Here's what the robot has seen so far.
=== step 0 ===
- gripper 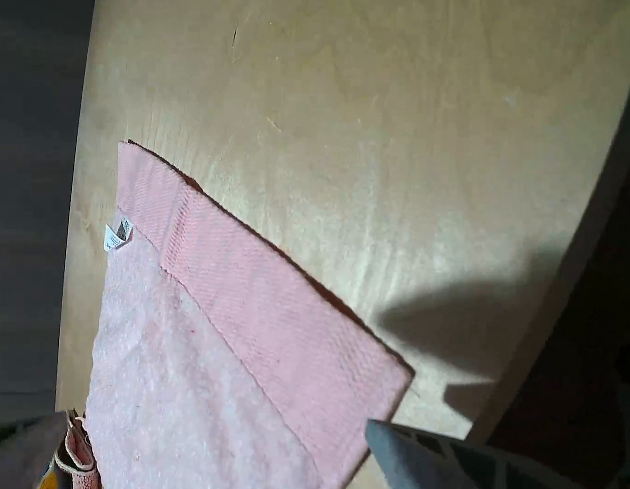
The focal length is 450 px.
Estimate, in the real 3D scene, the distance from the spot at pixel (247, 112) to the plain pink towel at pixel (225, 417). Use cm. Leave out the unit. 15.9
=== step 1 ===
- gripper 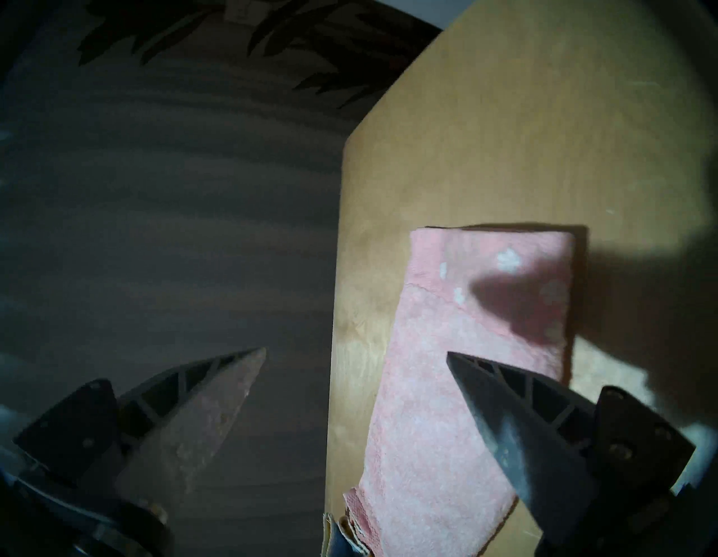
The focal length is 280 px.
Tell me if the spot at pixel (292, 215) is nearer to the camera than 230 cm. Yep.
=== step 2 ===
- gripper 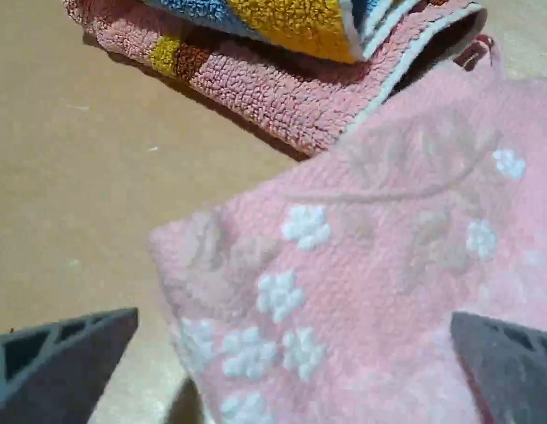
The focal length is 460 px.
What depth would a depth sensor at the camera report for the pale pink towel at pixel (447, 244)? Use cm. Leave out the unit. 13.2
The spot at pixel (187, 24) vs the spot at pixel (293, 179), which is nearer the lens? spot at pixel (293, 179)
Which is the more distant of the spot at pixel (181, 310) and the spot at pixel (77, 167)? spot at pixel (77, 167)
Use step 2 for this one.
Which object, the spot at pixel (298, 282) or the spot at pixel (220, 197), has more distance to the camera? spot at pixel (220, 197)
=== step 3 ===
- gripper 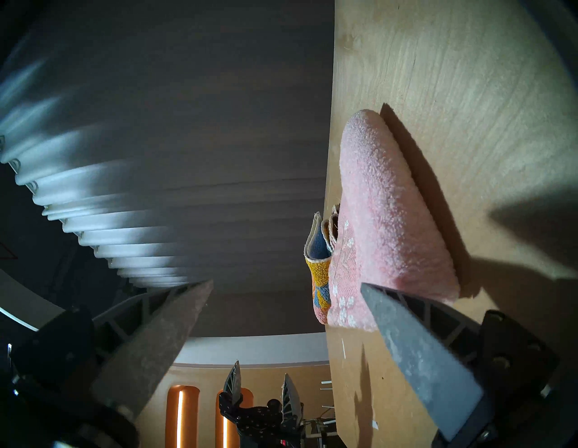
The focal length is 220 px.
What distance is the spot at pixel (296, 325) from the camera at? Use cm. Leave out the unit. 225.2
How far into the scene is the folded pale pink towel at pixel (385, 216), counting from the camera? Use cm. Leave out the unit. 13.5
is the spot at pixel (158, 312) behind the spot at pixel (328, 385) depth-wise Nope.
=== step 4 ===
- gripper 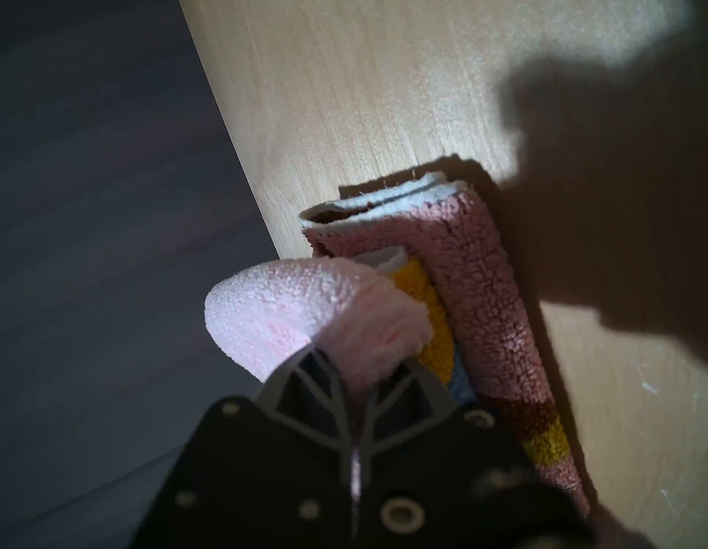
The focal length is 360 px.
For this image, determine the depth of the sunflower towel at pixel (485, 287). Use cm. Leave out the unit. 11.4
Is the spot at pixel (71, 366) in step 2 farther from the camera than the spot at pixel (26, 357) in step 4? Nope.
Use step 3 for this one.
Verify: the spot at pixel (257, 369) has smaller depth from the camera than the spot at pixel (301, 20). Nope.
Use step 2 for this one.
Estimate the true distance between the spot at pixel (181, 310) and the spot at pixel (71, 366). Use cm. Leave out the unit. 3.0
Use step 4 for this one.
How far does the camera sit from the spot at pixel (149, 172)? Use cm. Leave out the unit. 73.7
